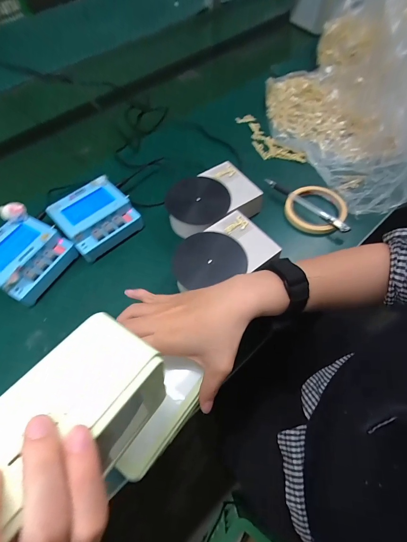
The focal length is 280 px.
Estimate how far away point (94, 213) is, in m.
0.404
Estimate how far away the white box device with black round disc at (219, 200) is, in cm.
44.0
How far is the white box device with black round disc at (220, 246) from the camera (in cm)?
39.2
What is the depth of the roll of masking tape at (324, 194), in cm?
45.8
